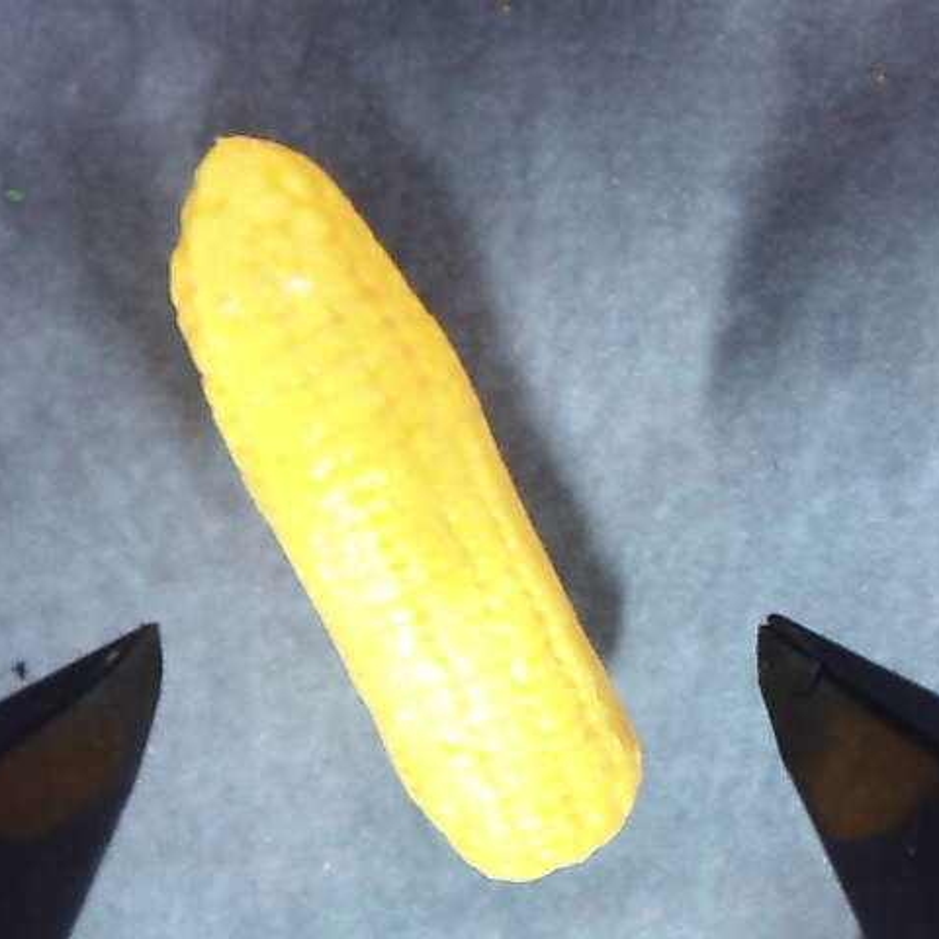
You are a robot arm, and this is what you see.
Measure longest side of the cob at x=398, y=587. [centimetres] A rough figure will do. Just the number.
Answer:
13
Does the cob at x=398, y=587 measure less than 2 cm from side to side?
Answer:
No.
